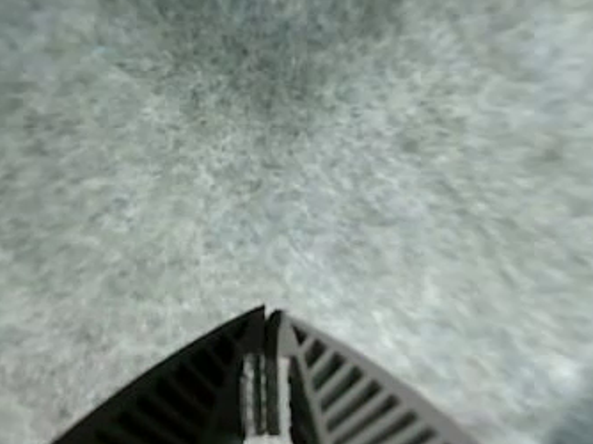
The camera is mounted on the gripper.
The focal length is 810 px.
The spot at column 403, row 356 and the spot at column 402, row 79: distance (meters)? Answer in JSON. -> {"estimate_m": 0.055}
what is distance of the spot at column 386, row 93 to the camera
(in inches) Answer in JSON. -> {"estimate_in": 5.8}
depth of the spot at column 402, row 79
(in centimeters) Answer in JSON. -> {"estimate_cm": 14.7}
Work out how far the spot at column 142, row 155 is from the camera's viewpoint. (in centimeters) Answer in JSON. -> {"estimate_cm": 14.6}
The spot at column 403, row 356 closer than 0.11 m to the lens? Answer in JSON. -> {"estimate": false}
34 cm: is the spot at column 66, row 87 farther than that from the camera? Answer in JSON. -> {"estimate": false}
